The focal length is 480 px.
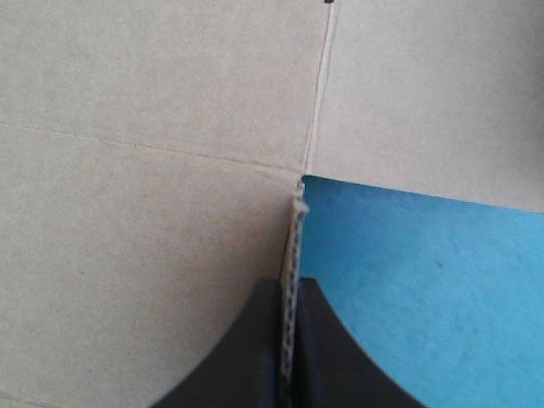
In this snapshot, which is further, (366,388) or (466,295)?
(466,295)

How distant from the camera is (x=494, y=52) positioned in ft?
0.657

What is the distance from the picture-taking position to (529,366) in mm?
213

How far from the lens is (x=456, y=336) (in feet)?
0.700

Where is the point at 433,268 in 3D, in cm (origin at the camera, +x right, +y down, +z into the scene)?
(7.1, 2.8, 21.1)

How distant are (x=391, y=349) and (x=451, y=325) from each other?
0.028m

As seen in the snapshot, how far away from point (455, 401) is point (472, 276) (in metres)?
0.057

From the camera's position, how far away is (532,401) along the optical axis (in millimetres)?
214

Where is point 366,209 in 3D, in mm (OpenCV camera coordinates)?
(41, 2, 209)

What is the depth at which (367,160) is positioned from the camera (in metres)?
0.206

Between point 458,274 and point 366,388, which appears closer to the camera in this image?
point 366,388

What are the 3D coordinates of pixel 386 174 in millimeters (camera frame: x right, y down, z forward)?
(49, -13, 206)

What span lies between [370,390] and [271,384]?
0.015 m

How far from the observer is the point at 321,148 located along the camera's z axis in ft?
0.679

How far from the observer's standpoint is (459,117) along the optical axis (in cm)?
20.3

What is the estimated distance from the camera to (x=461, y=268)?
210mm

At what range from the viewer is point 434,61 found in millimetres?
202

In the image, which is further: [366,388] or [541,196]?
[541,196]

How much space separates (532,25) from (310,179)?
0.113 metres

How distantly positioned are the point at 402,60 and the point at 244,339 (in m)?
0.155

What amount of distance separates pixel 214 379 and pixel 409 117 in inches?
6.25
